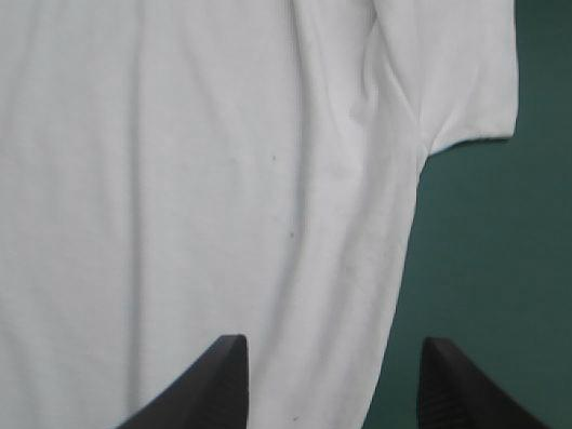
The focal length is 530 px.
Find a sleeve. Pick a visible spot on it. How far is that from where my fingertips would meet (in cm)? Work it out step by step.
Where the fingertips would meet: at (333, 374), depth ≈ 12.2 cm
Sleeve: at (450, 48), depth ≈ 38.0 cm
Ahead = object depth − fingertip depth = 38.0 − 12.2 = 25.8 cm
Right of the fingertips ≈ 8.6 cm
Down from the fingertips ≈ -16.4 cm
Distance = √(ahead² + right² + down²) = √(25.8² + 8.6² + (-16.4)²) = 31.8 cm
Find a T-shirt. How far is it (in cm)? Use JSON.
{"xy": [202, 164], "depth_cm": 35.3}
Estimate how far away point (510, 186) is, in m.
0.351
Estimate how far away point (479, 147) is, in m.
0.359
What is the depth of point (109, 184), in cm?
34.9
